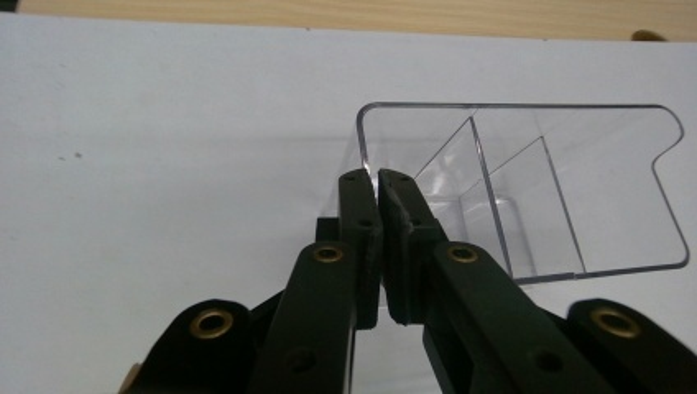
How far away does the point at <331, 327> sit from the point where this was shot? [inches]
The camera is 2.2 in from the point at <331, 327>.

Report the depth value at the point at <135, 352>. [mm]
Somewhere near 169 mm.

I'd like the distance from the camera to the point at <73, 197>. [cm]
It's roughly 19.3 cm from the lens.

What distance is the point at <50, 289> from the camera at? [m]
It's 0.175 m away.

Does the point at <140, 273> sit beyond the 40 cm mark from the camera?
No

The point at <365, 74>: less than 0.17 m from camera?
No

